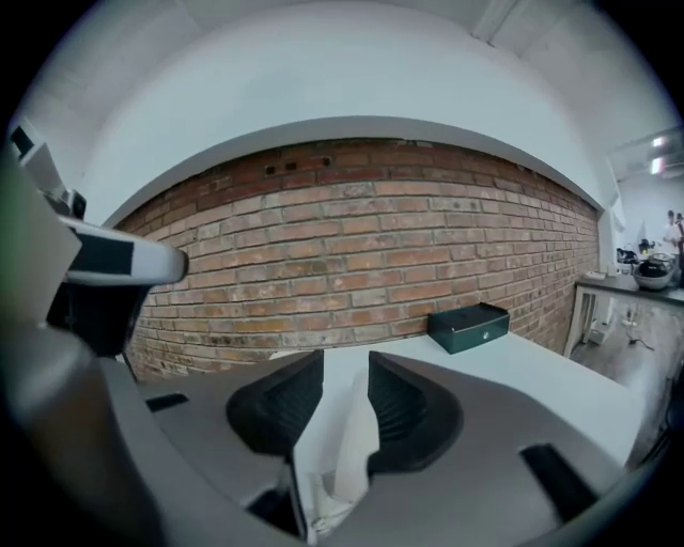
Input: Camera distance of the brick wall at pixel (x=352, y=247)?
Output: about 49.8 centimeters
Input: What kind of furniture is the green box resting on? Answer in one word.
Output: Table
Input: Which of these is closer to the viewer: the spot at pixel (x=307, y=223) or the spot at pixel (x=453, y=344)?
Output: the spot at pixel (x=453, y=344)
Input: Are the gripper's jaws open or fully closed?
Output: Open
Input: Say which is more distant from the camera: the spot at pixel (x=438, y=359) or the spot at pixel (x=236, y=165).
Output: the spot at pixel (x=236, y=165)
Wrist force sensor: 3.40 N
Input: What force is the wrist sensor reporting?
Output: The wrist sensor is reporting a force of 3.40 N.
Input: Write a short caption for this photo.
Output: A robot gripper hovers over a white table with a dark green box near a brick wall.
